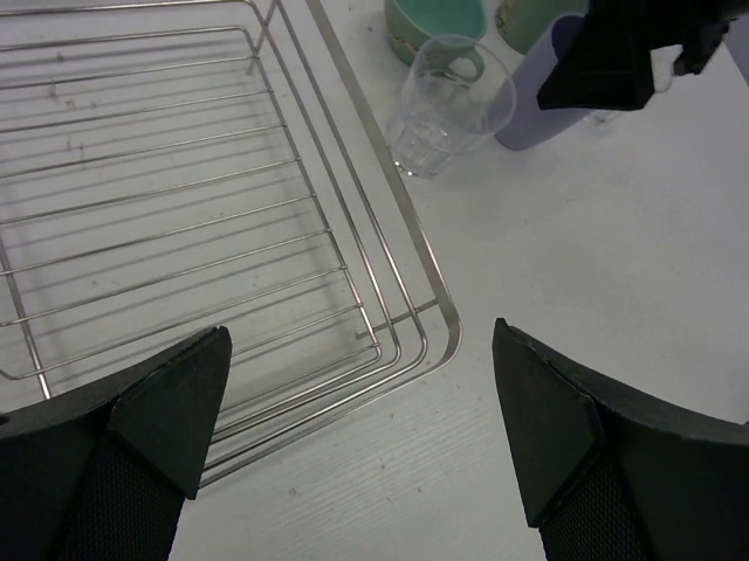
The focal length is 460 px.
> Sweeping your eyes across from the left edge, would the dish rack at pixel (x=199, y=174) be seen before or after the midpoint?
before
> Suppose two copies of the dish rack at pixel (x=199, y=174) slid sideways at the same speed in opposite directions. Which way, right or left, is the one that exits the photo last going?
right
